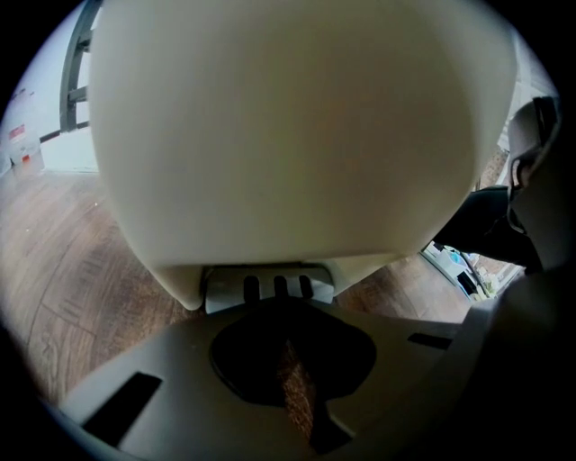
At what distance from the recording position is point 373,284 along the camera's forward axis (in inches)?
8.89

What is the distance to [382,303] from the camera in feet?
0.653
